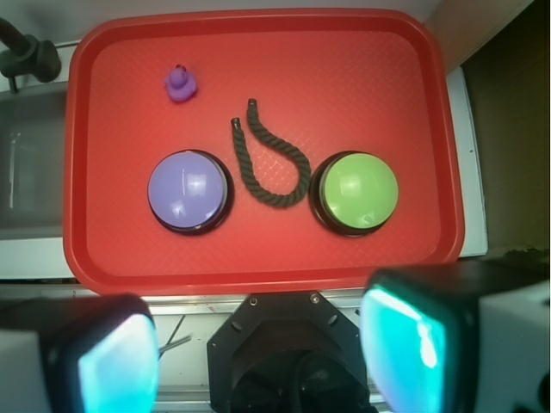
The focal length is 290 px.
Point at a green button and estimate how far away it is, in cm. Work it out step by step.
Pixel: (360, 185)
Opposite edges: (334, 164), (387, 218)
Span in pixels = √((387 − 334)² + (218 − 164)²) = 76 px
Physical span ≈ 7.1 cm
Distance from the camera = focal length × physical span ÷ span in pixels = 290 × 7.1 ÷ 76 = 27.1 cm
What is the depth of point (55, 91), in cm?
30.7
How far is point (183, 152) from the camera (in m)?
0.27
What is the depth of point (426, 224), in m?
0.30
